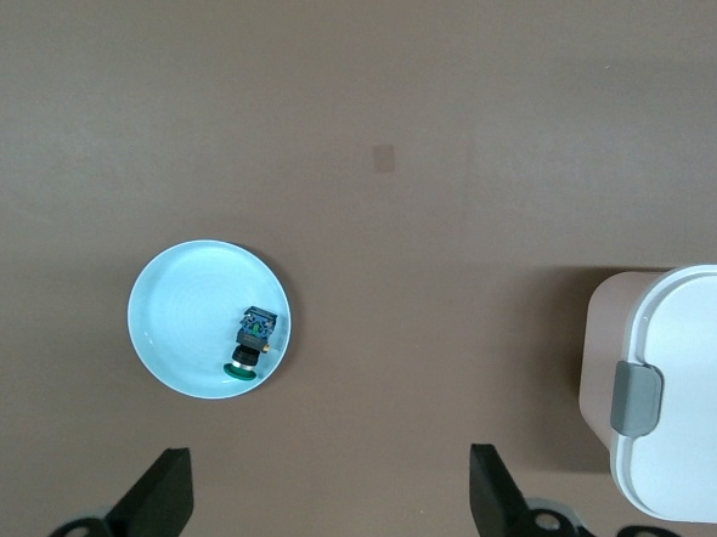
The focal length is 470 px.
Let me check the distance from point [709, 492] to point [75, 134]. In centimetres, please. About 72.6 centimetres apart.
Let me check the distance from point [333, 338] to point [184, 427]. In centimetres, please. About 21.5 centimetres apart.
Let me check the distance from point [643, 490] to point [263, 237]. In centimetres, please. About 44.9 centimetres apart.
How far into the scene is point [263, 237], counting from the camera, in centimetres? Somewhere near 54.1 centimetres.
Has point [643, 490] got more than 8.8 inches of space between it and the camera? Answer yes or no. yes
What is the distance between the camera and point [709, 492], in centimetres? Looks like 40.6 centimetres.
